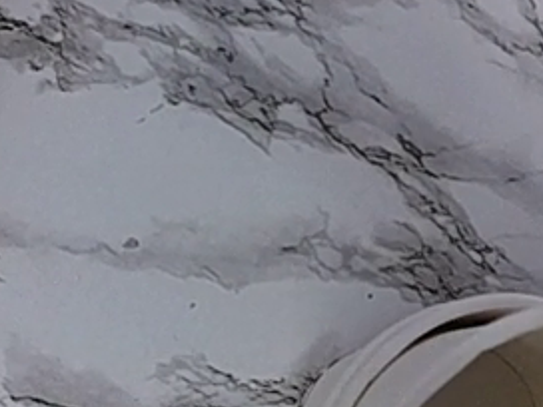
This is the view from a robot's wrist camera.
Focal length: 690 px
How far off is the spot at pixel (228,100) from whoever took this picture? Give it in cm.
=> Roughly 28.3 cm.
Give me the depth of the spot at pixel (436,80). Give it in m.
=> Somewhere near 0.297 m.
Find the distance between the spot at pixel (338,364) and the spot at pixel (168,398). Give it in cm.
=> It's about 6.7 cm.
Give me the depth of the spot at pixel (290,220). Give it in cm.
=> That's 27.6 cm.
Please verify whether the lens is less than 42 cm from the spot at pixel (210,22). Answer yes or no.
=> yes
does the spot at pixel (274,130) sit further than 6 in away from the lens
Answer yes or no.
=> yes
